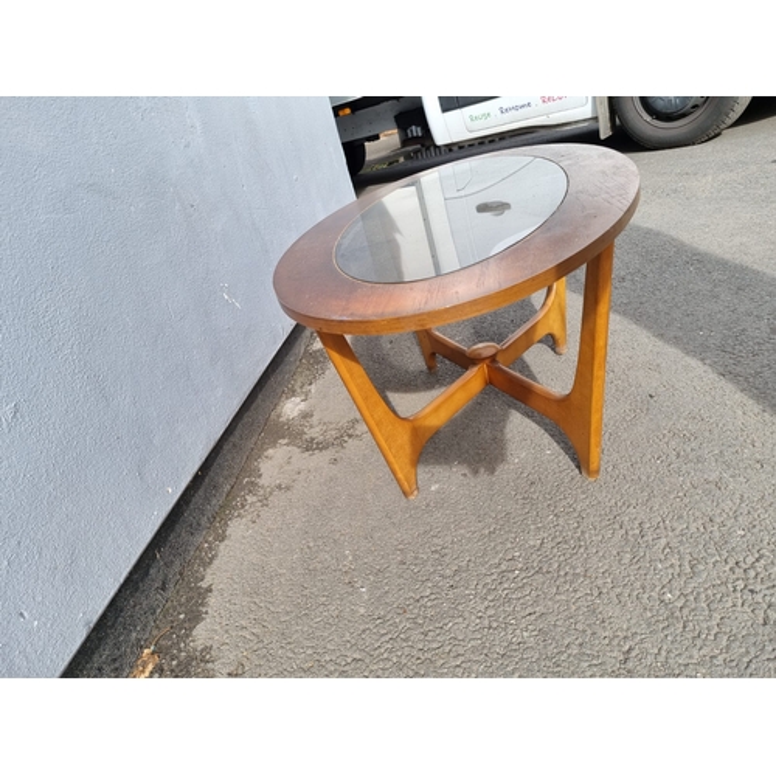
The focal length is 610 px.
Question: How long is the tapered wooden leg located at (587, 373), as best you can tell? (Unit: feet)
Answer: Around 1.5 feet.

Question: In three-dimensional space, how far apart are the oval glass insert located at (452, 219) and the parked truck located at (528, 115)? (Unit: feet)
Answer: Around 7.5 feet.

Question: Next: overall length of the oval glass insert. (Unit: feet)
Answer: Around 1.6 feet.

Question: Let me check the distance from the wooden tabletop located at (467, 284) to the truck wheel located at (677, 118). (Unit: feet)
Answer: Around 8.7 feet.

